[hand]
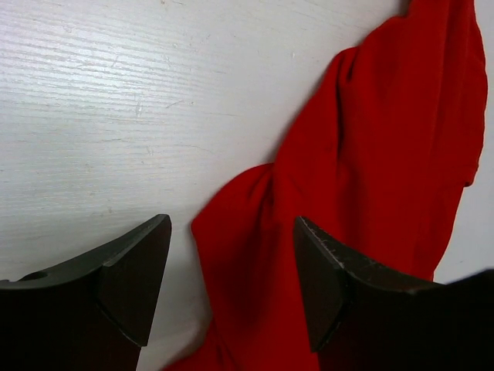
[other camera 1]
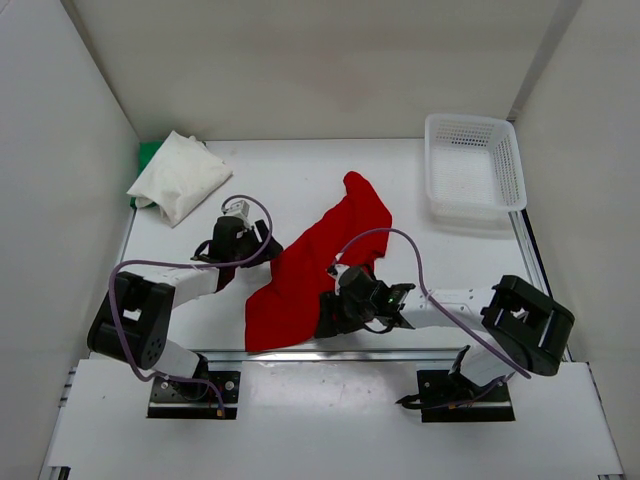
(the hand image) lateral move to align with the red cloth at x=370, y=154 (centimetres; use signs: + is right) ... +10
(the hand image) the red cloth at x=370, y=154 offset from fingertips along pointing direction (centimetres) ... 7
